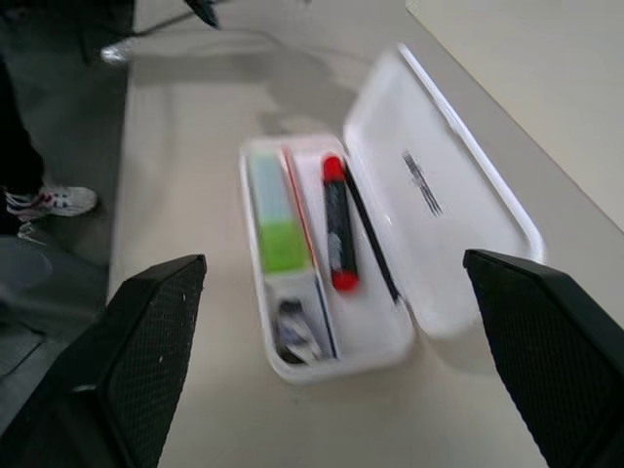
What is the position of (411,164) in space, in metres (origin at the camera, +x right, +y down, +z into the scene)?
(0.070, -0.046, 0.256)

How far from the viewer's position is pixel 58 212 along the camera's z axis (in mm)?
1067

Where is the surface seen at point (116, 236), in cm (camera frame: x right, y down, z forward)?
(-14.1, 0.2, 28.4)

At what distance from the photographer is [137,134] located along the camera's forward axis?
1.153ft

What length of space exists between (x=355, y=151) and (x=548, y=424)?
0.888ft

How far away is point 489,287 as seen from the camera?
91 mm

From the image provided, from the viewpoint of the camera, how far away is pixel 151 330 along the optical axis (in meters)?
0.068

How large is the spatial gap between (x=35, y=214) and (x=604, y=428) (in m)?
1.273

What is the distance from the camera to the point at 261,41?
1.524 ft

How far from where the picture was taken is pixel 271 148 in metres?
0.335

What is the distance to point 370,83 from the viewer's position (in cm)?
31.0

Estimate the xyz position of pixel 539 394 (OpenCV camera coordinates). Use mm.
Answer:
(43, 30, 70)

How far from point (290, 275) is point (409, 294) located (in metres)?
0.081

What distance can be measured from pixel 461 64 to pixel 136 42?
398 mm

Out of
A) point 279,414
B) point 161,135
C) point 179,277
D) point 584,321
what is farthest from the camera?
point 161,135

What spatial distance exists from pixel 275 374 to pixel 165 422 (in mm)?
164

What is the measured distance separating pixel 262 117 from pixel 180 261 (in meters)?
0.313

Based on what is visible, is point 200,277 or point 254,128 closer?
point 200,277

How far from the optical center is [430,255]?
235 millimetres

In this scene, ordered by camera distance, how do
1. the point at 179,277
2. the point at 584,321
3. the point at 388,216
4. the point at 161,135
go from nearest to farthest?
the point at 584,321, the point at 179,277, the point at 388,216, the point at 161,135

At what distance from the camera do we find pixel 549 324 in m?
0.069

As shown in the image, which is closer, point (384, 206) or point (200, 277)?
point (200, 277)

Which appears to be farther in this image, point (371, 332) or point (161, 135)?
point (161, 135)
